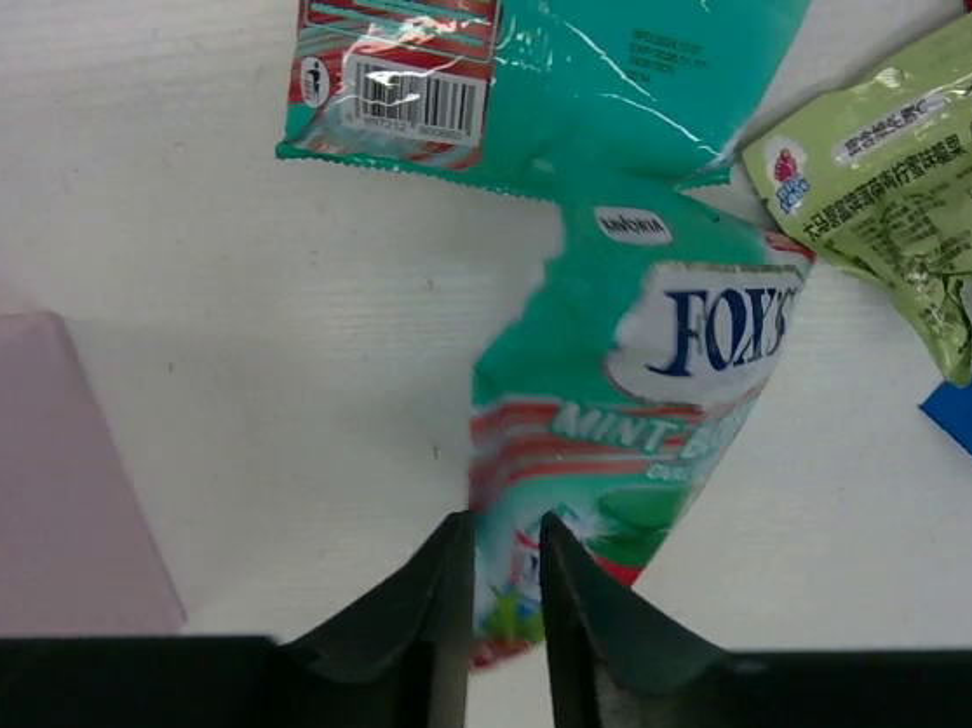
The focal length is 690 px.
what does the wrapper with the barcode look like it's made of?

shiny, thin plastic film

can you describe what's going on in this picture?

a dark two-fingered gripper is reaching over a teal fox's mint candy packet with red stripes. another teal packet showing a barcode lies above it, and a crinkled light green packet with chinese text is on the right. there's also a plain pinkish object at the left edge and a bit of something blue at the right edge.

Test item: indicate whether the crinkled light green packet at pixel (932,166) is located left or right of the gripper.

right

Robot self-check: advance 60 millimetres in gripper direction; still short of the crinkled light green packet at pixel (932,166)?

Yes.

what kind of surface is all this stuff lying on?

it's all on a whitish, flat surface with a faint grain.

